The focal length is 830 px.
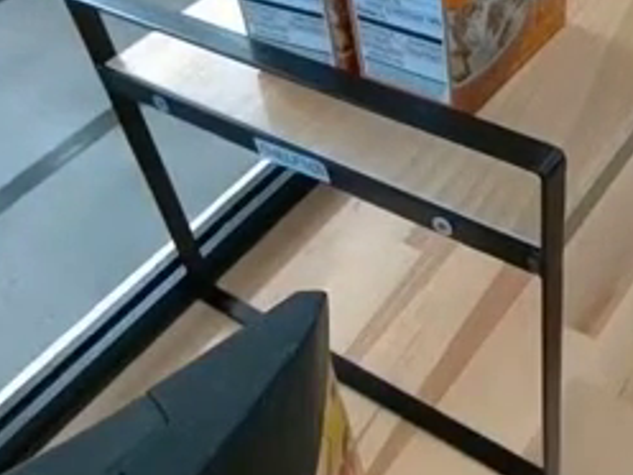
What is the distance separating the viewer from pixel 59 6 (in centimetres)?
252.2

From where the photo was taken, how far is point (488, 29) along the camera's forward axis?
0.26 metres

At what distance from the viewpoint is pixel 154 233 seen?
1743 millimetres

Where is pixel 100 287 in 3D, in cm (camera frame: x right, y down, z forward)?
(-40.6, 9.3, 166.9)

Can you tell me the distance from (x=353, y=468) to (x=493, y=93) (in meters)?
0.13

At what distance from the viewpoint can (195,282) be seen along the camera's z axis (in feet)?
1.42

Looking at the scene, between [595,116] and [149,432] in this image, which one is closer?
[149,432]

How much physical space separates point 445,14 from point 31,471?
0.663 ft

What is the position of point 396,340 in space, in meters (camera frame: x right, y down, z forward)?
(0.040, 0.049, 0.397)

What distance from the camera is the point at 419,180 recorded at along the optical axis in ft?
0.83

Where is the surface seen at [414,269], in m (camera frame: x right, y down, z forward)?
(0.052, 0.016, 0.424)

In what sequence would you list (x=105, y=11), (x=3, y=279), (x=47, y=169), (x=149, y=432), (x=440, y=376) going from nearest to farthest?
1. (x=149, y=432)
2. (x=105, y=11)
3. (x=440, y=376)
4. (x=3, y=279)
5. (x=47, y=169)

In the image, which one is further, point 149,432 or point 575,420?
point 575,420

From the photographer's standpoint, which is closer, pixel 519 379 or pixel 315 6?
pixel 315 6

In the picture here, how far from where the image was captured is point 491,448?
0.34 meters

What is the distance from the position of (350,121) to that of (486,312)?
0.514 feet

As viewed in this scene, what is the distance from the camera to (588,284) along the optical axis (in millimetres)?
394

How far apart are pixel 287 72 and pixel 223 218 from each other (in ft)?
0.69

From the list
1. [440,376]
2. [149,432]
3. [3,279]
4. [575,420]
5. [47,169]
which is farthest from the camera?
[47,169]

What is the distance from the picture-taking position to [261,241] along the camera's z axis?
1.514ft

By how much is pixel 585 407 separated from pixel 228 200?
22.1 cm

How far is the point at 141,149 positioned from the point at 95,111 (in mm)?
1814

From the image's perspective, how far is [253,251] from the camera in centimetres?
45.7
